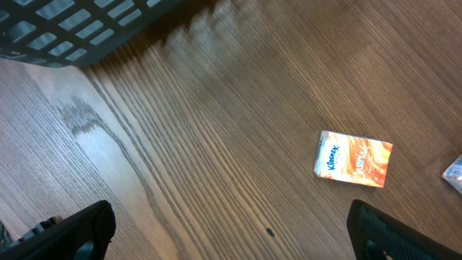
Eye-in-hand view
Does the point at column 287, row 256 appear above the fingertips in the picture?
No.
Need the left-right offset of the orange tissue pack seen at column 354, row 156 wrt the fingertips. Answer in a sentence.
With respect to the gripper tips, the lateral displacement of the orange tissue pack seen at column 354, row 156 is 13.5 cm to the right.
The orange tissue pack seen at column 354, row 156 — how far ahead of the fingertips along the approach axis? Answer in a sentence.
Along the tool axis, the orange tissue pack seen at column 354, row 156 sits beyond the tool tip by 14.7 cm.
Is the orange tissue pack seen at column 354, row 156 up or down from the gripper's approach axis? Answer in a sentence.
In the gripper frame, pointing straight at the orange tissue pack seen at column 354, row 156 requires the gripper to move down.
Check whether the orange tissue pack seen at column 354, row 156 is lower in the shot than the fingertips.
No.
